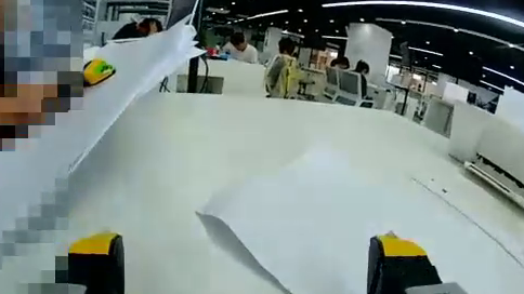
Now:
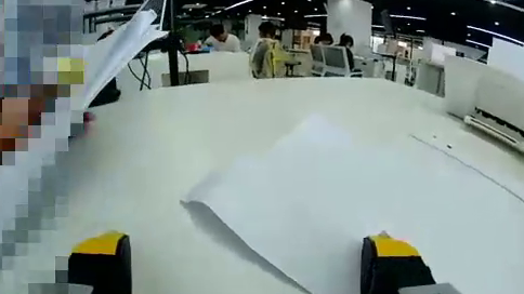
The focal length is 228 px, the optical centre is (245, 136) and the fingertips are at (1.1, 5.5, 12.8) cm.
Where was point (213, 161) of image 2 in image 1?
[226, 176]
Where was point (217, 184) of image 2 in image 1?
[230, 199]
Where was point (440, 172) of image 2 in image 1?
[432, 214]
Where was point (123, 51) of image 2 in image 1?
[162, 63]
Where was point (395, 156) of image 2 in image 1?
[394, 194]
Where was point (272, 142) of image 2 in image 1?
[282, 164]
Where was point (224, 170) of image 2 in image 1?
[236, 186]
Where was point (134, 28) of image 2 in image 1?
[173, 41]
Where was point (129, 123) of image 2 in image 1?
[146, 125]
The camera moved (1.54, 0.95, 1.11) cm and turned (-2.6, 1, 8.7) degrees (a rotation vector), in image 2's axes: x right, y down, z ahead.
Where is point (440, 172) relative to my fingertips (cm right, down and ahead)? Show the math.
Match in image 1: (432, 214)
Lens distortion: too large to triangulate
Estimated depth ~ 17.6 cm
Right of the camera ~ 21.0 cm
Down from the camera ~ 3.9 cm
Offset = (right, down, depth) - fingertips = (21.0, 3.9, 17.6) - (1.1, 5.5, 12.8) = (19.9, -1.6, 4.8) cm
Would closing now pinch that exact spot? no
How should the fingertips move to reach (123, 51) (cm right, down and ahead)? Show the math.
Match in image 1: (162, 63)
Lens distortion: too large to triangulate
Estimated depth ~ 15.9 cm
Right of the camera ~ -10.0 cm
Down from the camera ~ -7.1 cm
Offset = (right, down, depth) - fingertips = (-10.0, -7.1, 15.9) - (1.1, 5.5, 12.8) = (-11.1, -12.6, 3.1) cm
Would closing now pinch that exact spot? no
